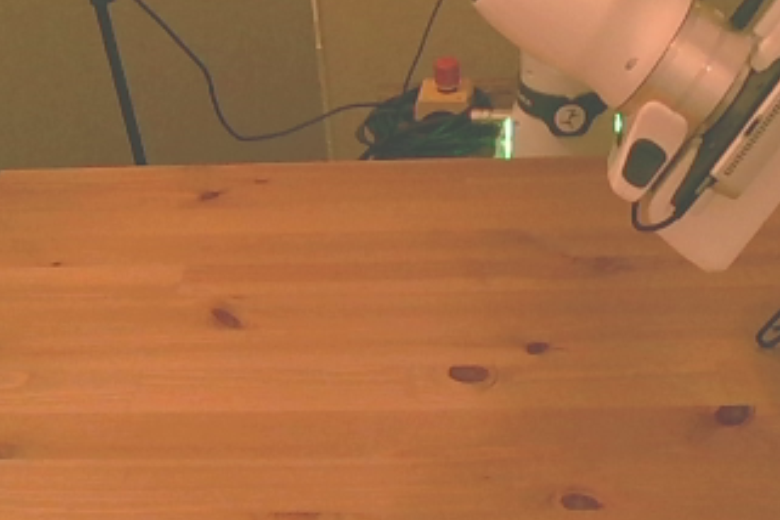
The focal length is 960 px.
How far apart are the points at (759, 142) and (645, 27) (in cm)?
10.9
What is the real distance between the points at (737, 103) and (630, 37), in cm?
8.0
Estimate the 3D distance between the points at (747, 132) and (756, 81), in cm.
3.5
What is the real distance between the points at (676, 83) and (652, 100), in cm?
1.8
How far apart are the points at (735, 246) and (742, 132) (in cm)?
7.7
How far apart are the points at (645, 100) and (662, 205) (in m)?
0.073
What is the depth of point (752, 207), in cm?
62.9
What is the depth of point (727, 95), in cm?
59.6
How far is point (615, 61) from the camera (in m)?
0.593
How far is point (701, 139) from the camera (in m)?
0.620
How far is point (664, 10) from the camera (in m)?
0.586
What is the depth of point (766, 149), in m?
0.616
